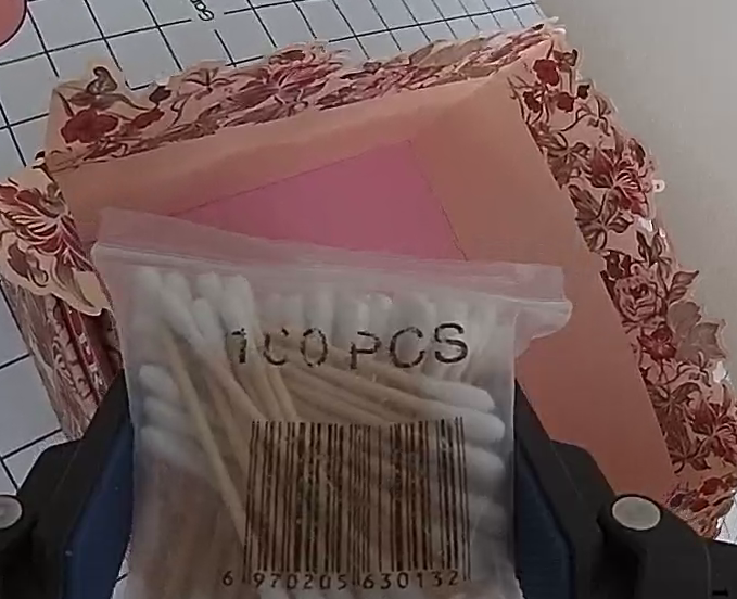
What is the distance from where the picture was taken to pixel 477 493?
3.88 inches

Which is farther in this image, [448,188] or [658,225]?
[448,188]

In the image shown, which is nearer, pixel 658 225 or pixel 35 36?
pixel 35 36

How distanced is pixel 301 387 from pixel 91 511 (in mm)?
38

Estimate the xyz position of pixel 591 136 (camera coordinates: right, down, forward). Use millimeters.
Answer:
(102, -71, 285)

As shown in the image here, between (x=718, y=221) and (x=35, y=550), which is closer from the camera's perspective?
(x=35, y=550)

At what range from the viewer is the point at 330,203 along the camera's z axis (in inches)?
12.45

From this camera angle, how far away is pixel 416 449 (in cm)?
10.1

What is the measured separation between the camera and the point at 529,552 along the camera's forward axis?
0.091 m

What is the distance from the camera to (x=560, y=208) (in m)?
0.310

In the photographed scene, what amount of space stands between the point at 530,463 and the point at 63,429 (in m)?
0.181

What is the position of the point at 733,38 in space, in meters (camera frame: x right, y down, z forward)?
(0.304, -0.201, 0.457)

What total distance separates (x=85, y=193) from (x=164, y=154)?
2.8 centimetres

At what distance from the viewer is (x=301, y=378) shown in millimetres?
106

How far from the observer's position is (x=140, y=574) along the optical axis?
9.3 cm

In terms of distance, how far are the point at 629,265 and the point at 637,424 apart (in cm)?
8.4

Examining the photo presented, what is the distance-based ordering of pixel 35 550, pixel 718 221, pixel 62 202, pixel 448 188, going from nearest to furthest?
pixel 35 550 → pixel 62 202 → pixel 448 188 → pixel 718 221

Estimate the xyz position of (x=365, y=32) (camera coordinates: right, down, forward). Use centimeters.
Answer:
(0.0, -15.6, 36.9)

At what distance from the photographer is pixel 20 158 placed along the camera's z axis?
0.770 feet

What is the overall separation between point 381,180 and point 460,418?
249 mm

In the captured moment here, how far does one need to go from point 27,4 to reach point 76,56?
1.42 inches

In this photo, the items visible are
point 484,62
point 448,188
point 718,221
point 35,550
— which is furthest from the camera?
point 718,221

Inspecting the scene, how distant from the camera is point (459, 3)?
1.429 ft
